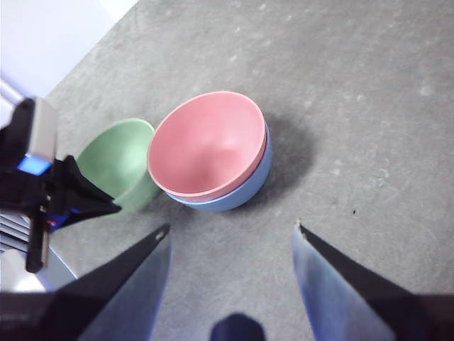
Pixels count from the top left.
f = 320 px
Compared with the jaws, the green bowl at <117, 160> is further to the left in the image.
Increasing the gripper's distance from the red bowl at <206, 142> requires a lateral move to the right.
